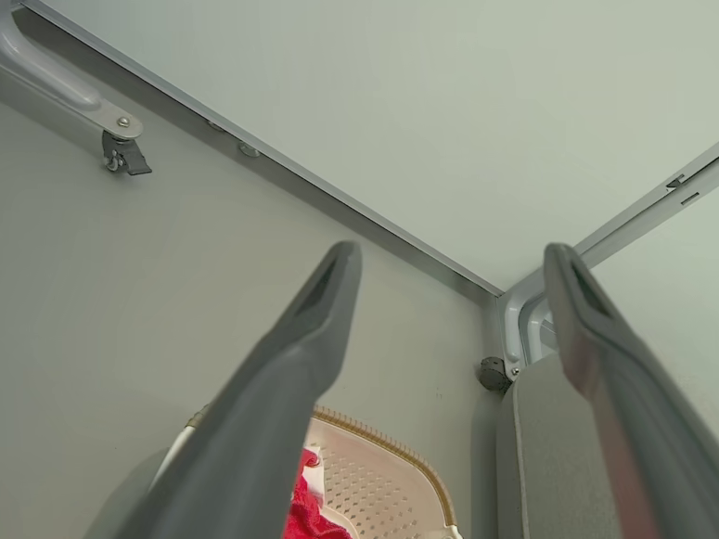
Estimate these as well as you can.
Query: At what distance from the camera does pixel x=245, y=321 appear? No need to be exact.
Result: 67 cm
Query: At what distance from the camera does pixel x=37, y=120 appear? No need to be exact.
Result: 65 cm
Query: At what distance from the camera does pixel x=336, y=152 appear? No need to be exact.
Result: 76 cm
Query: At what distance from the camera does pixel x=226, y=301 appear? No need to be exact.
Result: 67 cm
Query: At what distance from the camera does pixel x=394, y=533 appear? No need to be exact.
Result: 53 cm
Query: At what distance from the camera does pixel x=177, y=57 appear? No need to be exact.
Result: 68 cm
